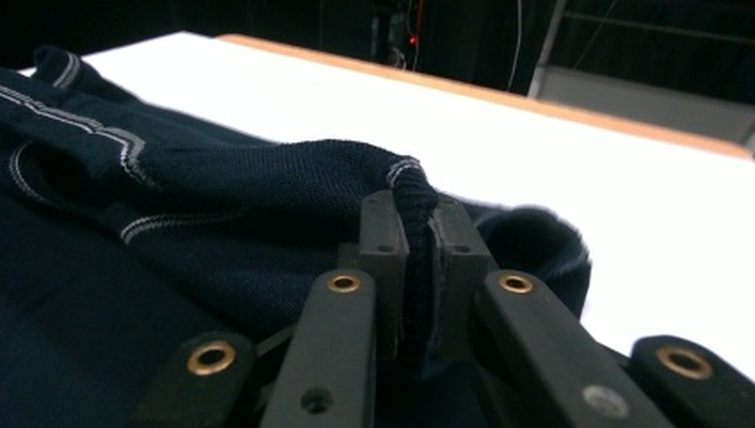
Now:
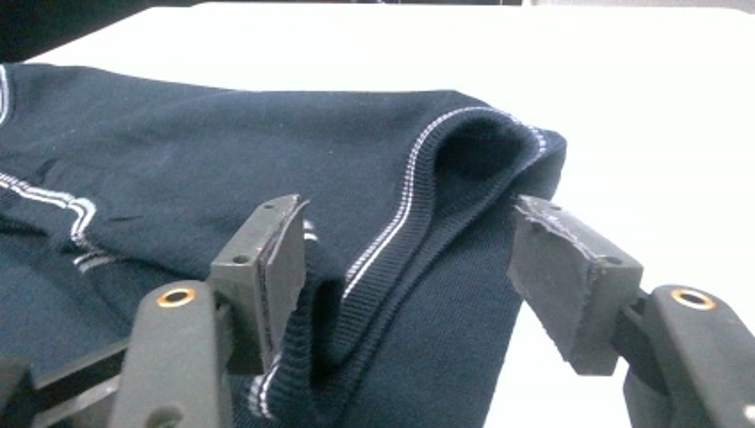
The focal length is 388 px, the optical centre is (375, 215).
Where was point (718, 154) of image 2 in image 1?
[734, 319]
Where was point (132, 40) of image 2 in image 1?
[157, 66]
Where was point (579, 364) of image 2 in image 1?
on the gripper
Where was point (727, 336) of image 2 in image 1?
on the gripper
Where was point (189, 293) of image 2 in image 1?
on the gripper
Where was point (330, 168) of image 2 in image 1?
hidden
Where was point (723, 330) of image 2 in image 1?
on the gripper
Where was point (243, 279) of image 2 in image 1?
moved
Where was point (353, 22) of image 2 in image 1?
[379, 91]
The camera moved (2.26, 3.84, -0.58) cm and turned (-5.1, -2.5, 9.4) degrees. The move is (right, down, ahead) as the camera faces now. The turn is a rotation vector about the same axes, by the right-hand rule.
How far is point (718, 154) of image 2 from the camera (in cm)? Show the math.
Same point in image 1: (734, 319)
Lens distortion: small
Without the rotation = (734, 319) rotated by (5.1, 2.5, -9.4) degrees = (772, 224)
Shift in y = 224 − 154 = 70 px
Pixels from centre = 224 − 215 = 9 px
Depth = (focal length × move down − pixels from centre × move ahead) / shift = (388 × 3.84 − 9 × (-0.58)) / 70 = (1489.92 − (-5.22)) / 70 = 1495.14 / 70 = 21.4 cm
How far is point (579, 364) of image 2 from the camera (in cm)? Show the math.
Same point in image 1: it moves with the camera, so can't triangulate
Estimated depth ≈ 7.9 cm
